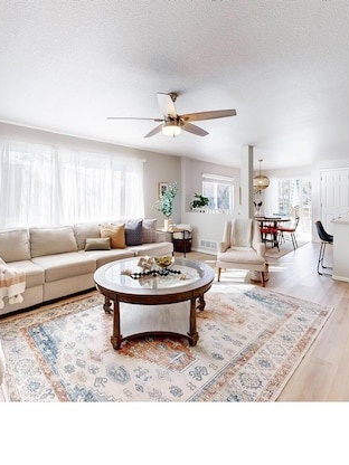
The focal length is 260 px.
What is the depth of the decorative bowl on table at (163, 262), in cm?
272.9
